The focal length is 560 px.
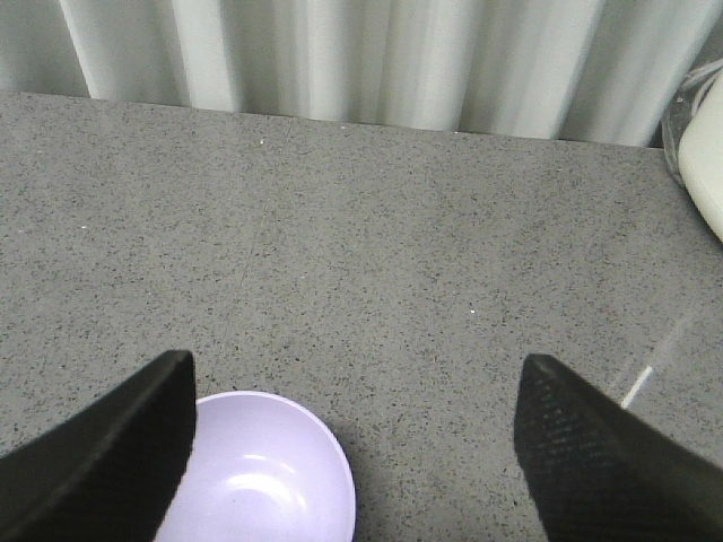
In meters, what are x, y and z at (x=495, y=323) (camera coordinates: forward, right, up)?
(0.465, 0.111, -0.058)

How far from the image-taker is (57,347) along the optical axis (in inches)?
17.00

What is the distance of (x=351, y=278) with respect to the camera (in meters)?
0.490

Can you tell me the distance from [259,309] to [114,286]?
0.126m

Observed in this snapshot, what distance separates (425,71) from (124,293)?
1.254ft

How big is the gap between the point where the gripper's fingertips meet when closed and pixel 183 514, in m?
0.271

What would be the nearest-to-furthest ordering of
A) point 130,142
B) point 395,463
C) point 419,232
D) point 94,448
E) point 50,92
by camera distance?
1. point 94,448
2. point 395,463
3. point 419,232
4. point 130,142
5. point 50,92

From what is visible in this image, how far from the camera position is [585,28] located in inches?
21.97

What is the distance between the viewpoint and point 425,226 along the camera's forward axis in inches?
21.30

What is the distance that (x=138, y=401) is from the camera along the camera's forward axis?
0.092 meters

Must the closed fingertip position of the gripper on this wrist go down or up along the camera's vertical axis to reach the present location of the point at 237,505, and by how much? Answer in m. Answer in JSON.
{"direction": "down", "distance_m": 0.124}

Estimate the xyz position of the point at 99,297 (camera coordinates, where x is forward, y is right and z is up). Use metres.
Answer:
(0.465, -0.215, -0.037)

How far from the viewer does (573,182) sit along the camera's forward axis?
1.958 ft

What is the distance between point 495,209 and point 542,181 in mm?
75

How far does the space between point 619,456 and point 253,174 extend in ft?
1.753

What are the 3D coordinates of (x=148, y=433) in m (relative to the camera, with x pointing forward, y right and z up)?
(0.093, -0.035, -0.030)

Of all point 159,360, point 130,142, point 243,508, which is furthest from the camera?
point 130,142

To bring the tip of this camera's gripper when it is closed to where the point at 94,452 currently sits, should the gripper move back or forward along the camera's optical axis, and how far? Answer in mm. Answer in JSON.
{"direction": "back", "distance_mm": 43}

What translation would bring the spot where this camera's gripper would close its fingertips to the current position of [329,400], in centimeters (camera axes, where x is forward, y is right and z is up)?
(28.7, -2.3, -7.7)

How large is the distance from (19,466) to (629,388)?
440 millimetres

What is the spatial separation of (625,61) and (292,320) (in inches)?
18.54

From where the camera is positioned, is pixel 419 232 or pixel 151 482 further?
pixel 419 232

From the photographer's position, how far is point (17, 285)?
0.471m

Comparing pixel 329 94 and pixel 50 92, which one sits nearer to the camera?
pixel 329 94

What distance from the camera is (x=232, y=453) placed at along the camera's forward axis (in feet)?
1.163

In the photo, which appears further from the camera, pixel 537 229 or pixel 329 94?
pixel 329 94

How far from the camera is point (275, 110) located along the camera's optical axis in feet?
2.207
